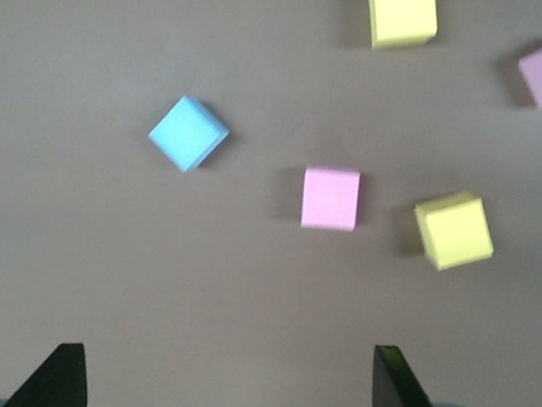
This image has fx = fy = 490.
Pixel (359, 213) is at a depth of 608 millimeters.
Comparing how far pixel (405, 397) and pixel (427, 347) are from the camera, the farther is pixel (427, 347).
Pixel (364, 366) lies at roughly 641 millimeters from the camera.
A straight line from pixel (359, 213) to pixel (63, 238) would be 392 millimeters long.
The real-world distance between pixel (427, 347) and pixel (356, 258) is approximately 147 millimeters.
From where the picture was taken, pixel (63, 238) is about 650 millimeters away.
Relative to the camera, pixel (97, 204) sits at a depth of 638 millimeters.
